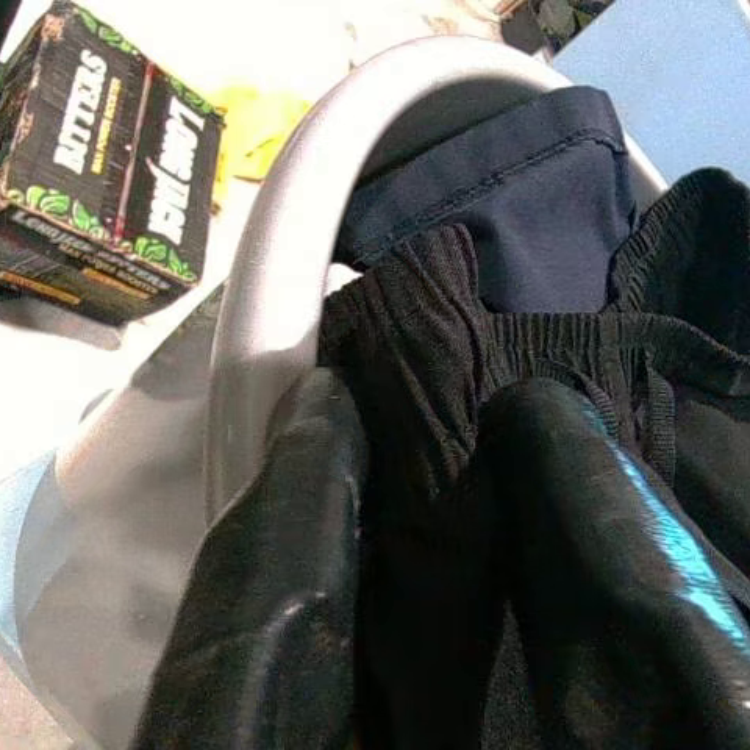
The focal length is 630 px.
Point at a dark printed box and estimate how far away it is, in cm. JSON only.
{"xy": [77, 203], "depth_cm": 57.0}
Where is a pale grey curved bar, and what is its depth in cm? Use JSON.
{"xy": [421, 92], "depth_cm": 15.5}
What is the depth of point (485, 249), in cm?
18.8
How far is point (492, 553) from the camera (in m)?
0.081
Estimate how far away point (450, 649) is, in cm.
8.2
